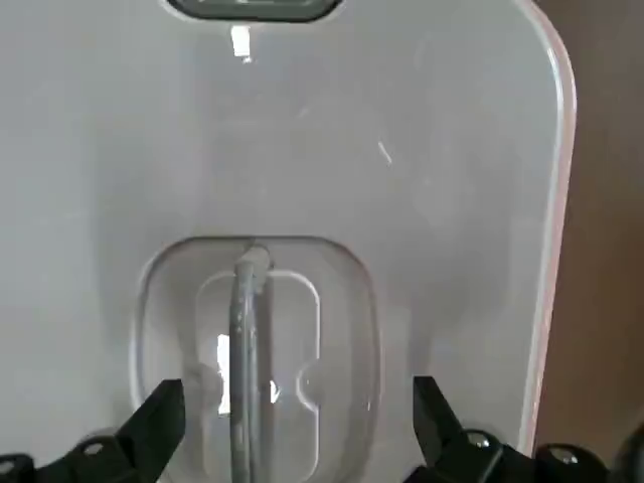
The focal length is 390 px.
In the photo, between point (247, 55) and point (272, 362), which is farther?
point (272, 362)

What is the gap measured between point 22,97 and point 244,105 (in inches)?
2.96

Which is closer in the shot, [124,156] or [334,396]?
[124,156]

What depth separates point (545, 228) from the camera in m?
0.16

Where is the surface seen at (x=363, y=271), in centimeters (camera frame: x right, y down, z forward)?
(1.7, 1.1, 16.0)

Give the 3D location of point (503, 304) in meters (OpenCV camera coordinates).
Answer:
(0.074, 0.025, 0.159)

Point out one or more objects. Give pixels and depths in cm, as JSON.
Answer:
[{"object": "handle", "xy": [245, 373], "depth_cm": 15.8}]

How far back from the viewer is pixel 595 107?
0.518 ft

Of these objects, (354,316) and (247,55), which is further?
(354,316)

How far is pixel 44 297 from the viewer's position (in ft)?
0.48

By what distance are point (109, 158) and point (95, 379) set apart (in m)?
0.09

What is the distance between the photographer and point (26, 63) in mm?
132

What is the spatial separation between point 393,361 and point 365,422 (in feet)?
0.10

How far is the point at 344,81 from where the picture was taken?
0.478 ft

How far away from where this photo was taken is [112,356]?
15.6cm

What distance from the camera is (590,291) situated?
168mm

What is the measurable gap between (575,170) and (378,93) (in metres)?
0.09

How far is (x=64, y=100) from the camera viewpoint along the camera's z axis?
0.448 ft
